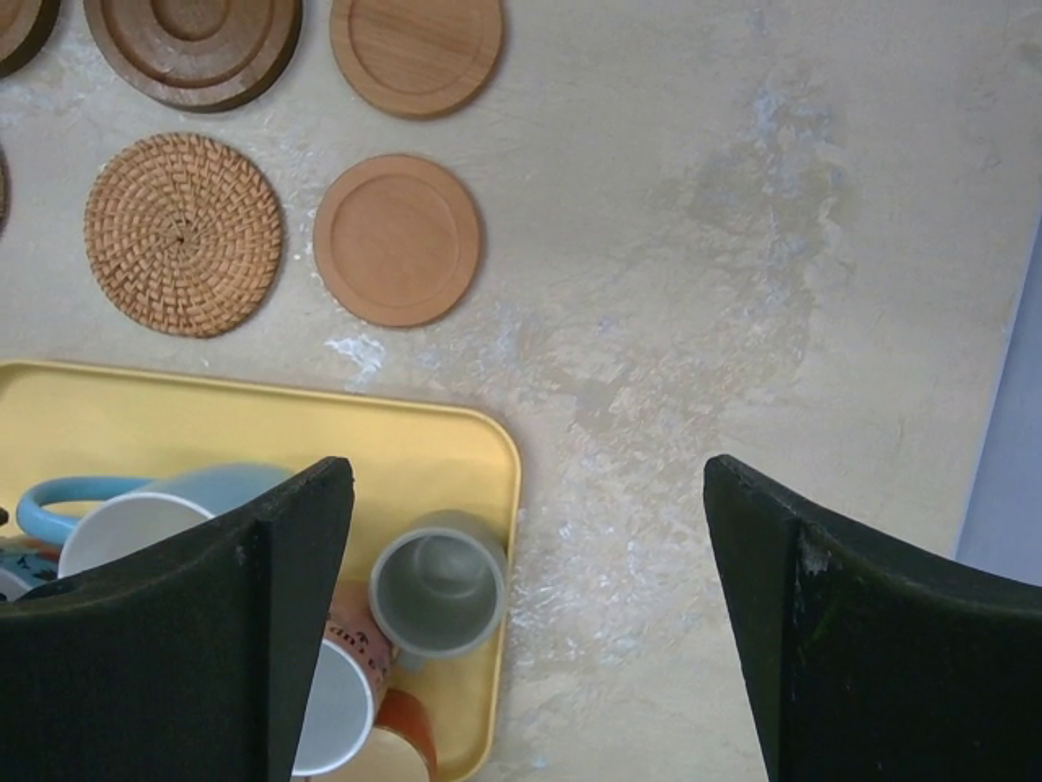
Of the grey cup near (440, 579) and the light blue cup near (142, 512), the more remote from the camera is the grey cup.
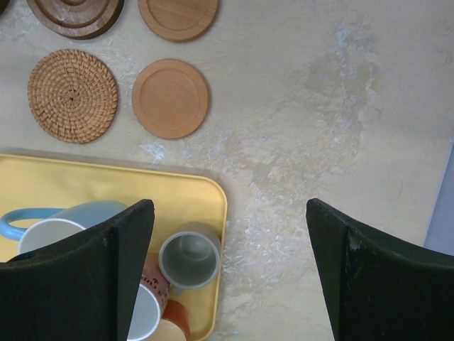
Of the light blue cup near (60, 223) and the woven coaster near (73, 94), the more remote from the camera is the woven coaster.
